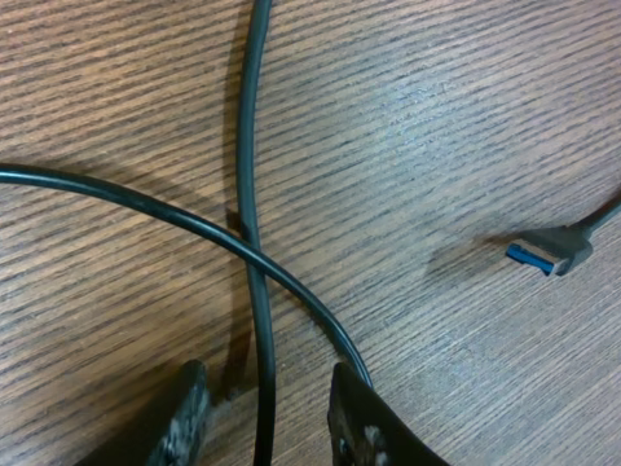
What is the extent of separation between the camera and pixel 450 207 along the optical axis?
0.422 feet

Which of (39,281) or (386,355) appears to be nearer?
(39,281)

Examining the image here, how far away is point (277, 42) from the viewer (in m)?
0.10

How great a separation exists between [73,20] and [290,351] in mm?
91

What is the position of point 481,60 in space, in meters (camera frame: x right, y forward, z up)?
(0.051, 0.130, 0.052)

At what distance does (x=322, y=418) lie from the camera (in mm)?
115

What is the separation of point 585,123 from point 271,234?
0.12 metres

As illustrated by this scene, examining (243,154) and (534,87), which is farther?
(534,87)

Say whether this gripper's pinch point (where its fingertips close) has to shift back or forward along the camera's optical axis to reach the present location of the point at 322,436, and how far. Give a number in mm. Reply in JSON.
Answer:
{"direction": "forward", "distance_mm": 20}

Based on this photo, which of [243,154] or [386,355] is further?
[386,355]

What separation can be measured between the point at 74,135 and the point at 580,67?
15.8 centimetres

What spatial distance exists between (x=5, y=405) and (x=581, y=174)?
0.18m

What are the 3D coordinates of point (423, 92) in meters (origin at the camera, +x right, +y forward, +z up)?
(0.032, 0.121, 0.040)

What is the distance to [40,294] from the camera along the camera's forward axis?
0.08 meters

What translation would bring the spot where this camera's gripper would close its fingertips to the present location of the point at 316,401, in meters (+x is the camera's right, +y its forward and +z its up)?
(0.011, 0.019, -0.011)

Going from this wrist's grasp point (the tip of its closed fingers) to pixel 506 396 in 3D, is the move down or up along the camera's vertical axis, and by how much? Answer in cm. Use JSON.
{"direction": "down", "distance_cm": 2.0}

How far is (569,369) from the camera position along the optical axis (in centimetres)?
15.8

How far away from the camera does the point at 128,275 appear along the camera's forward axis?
0.09 meters

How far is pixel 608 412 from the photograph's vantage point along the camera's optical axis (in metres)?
0.17

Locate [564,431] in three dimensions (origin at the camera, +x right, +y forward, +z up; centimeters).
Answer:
(9.1, 15.9, -7.2)

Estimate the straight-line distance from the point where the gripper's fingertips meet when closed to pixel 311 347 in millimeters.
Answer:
20

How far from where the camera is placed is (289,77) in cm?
10.3

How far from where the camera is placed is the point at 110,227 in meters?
0.09

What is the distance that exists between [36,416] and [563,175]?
168mm

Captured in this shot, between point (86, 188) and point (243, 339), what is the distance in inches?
1.99
